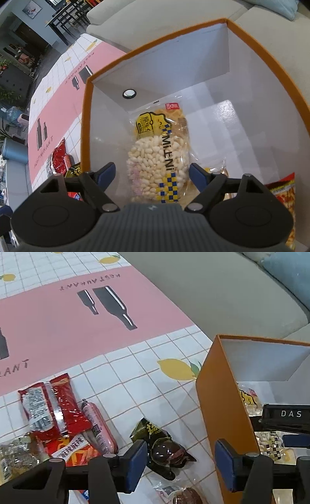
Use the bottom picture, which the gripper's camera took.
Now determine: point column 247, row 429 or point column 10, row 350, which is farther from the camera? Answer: point column 10, row 350
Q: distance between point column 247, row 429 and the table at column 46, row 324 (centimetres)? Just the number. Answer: 40.7
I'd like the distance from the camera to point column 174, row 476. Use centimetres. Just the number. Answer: 29.9
